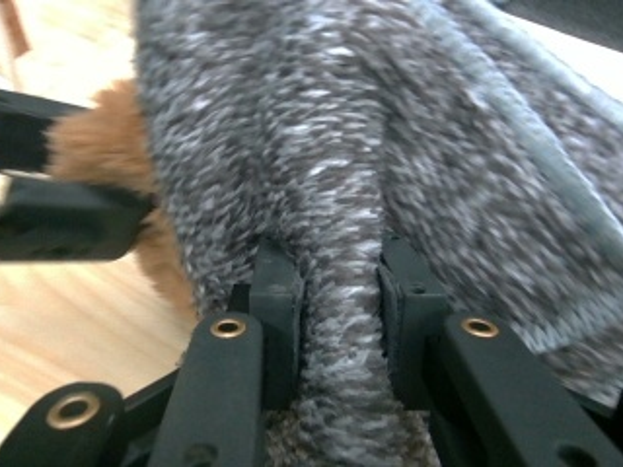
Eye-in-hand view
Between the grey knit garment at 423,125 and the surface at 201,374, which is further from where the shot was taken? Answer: the grey knit garment at 423,125
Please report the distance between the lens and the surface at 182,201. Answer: 9.5 cm
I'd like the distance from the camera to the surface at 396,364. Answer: 7.8 cm
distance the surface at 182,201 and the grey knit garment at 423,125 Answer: 5.6 cm
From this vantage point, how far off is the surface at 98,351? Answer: 18.7 cm
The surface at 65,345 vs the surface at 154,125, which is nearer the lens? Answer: the surface at 154,125
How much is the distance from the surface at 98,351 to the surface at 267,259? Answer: 14.1 cm
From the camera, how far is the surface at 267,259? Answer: 8.7 cm
